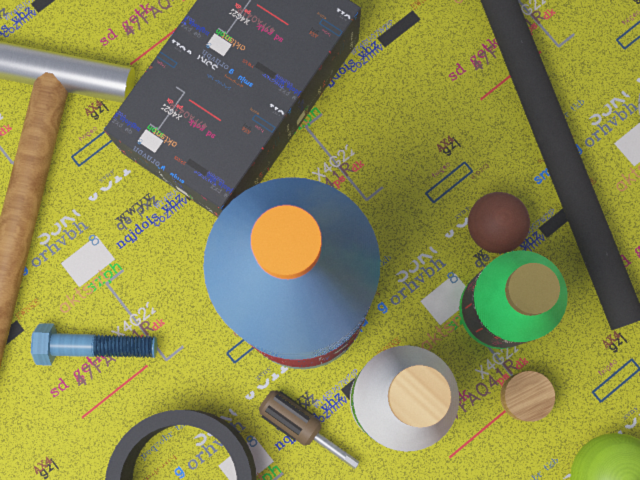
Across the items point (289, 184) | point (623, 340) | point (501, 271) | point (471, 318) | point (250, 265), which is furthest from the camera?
point (623, 340)

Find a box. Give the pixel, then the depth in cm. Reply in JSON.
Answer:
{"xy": [232, 92], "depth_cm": 72.8}

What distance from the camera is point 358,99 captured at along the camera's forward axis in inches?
31.47

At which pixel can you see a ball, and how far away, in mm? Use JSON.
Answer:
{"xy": [498, 222], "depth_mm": 742}

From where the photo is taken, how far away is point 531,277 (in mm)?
644

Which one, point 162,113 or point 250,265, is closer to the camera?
point 250,265

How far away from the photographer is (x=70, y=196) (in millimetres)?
790

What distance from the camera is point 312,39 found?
0.733 m

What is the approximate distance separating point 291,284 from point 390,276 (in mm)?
294

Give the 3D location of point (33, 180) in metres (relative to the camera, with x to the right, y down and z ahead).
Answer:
(-0.200, -0.042, 0.768)

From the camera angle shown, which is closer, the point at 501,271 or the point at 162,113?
the point at 501,271

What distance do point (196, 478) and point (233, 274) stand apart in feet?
0.947

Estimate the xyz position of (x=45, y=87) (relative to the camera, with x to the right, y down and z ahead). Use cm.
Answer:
(-19.4, -10.8, 77.6)

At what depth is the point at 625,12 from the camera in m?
0.808

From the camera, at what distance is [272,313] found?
51.4 centimetres

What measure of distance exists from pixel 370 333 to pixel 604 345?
0.538 ft

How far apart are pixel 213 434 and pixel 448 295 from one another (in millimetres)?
192

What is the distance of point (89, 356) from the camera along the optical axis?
759mm

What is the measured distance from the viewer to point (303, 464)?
760mm
